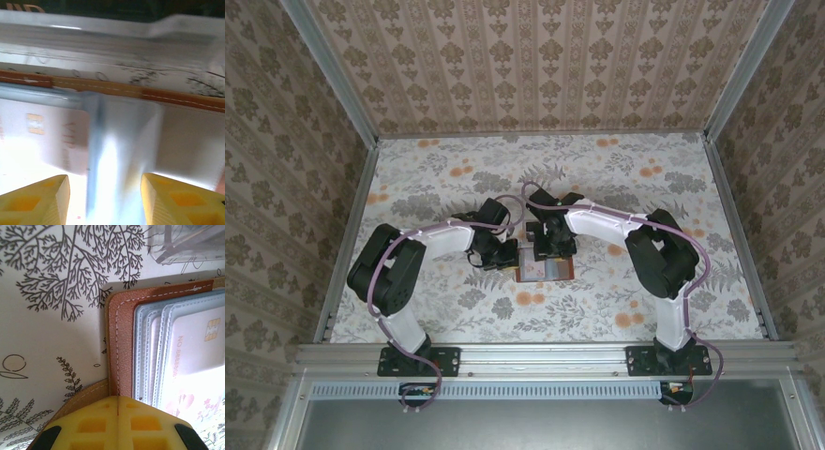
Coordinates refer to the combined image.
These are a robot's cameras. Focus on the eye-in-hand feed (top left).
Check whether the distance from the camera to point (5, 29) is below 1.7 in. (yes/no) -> No.
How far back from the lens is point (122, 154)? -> 3.9 in.
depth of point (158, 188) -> 2.9 in.
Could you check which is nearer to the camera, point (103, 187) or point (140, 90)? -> Point (140, 90).
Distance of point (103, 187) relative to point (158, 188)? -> 1.8 in.
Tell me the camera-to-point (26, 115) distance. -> 3.9 in.
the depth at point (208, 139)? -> 3.8 in.
